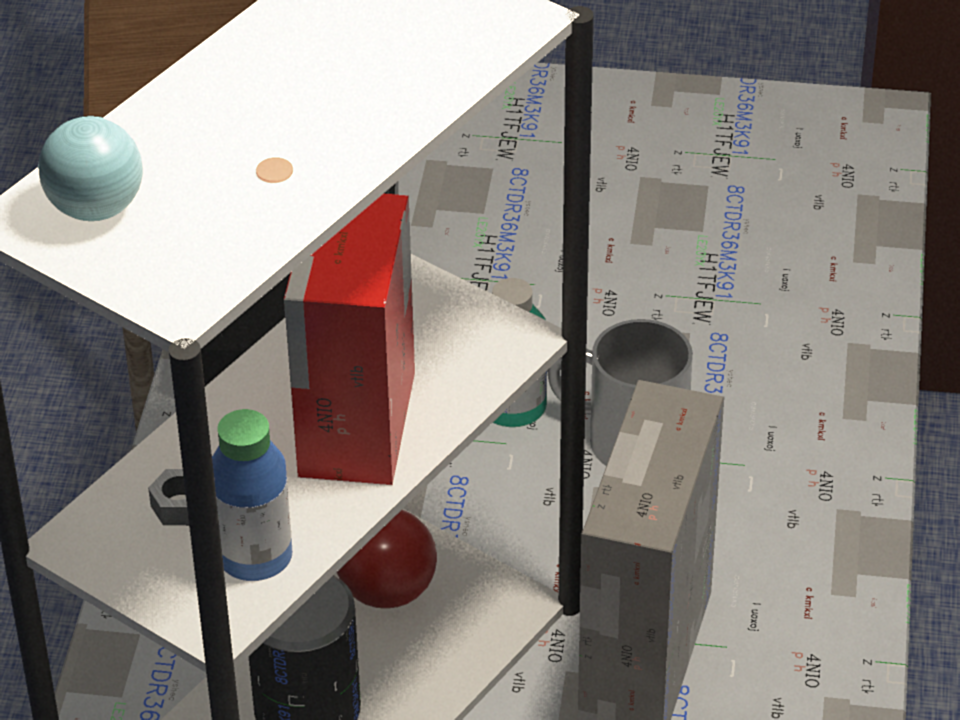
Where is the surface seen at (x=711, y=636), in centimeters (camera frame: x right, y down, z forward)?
(16.5, 19.7, 206.2)

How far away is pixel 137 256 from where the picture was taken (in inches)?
61.64

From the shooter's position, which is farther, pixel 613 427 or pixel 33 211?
pixel 613 427

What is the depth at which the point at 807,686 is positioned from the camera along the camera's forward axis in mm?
2028

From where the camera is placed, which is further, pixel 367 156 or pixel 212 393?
pixel 212 393

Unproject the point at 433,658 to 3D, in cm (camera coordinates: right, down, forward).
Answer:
(-3.3, 21.0, 203.8)

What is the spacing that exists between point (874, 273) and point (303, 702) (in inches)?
26.06

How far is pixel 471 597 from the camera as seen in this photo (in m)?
2.079

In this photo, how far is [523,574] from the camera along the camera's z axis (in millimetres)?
2095

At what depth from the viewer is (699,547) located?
1.979m

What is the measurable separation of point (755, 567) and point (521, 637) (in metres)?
0.186

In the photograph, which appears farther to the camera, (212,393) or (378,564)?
(378,564)

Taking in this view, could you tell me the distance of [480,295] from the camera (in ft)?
6.318

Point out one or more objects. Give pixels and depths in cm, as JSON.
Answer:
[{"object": "coin", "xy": [274, 170], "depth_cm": 161.3}, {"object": "ball", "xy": [90, 168], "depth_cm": 154.7}]

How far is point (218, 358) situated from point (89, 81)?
0.870 m

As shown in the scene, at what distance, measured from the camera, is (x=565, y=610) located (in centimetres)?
207.4

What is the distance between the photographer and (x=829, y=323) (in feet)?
7.536

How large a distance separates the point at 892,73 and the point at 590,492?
0.992 m
